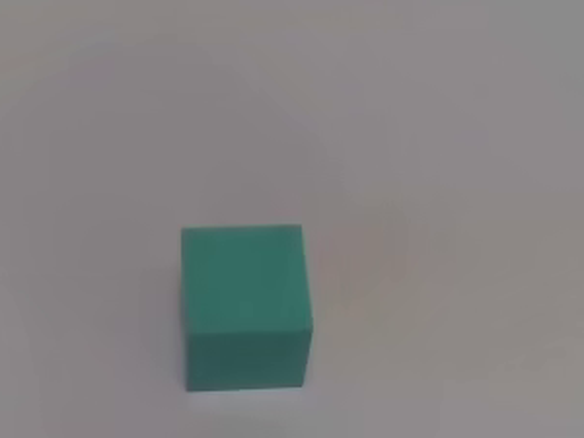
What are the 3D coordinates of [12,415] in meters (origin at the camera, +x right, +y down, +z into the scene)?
(-0.083, 0.058, 0.348)

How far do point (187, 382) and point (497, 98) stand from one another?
6.35 inches

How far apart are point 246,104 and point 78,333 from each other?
10.9 cm

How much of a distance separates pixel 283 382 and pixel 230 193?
0.076 meters

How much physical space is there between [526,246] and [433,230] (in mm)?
31

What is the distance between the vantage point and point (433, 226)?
39.7cm

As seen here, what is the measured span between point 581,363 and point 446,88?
0.384ft

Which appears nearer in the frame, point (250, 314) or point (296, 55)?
point (250, 314)

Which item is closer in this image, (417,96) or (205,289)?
(205,289)

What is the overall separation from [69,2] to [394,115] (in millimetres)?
133

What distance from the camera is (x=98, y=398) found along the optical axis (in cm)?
35.3

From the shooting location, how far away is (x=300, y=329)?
0.328 m

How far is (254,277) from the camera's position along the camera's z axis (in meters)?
0.336

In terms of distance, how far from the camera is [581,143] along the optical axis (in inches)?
16.61

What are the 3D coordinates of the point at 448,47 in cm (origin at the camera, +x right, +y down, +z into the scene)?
(5.8, -6.4, 44.7)

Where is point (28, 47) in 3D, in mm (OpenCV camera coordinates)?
(-98, -64, 436)

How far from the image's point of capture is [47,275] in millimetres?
378

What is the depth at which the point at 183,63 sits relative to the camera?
0.435 m

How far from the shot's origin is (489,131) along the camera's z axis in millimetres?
423

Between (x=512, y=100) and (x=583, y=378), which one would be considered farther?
(x=512, y=100)

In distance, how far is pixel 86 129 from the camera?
16.31 inches
